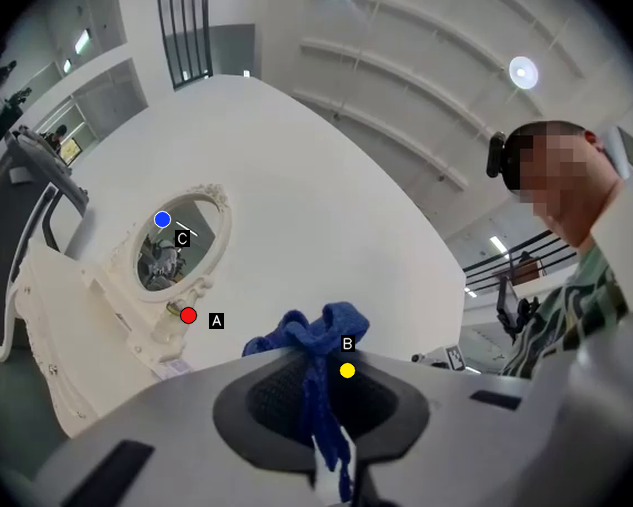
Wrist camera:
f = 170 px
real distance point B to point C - 116 centimetres
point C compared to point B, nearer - point B
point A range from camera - 58 centimetres
